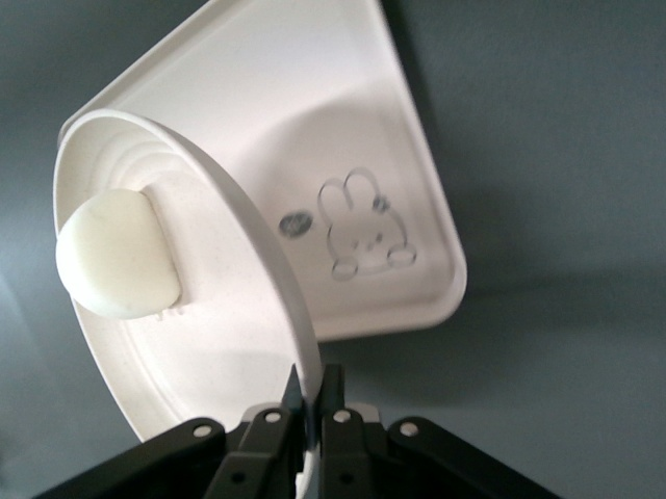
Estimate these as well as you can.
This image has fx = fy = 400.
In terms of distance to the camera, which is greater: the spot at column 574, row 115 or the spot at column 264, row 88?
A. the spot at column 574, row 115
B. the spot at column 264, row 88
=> B
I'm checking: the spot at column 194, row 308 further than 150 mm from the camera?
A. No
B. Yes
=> B
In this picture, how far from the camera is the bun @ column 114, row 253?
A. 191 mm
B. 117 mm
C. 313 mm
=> A
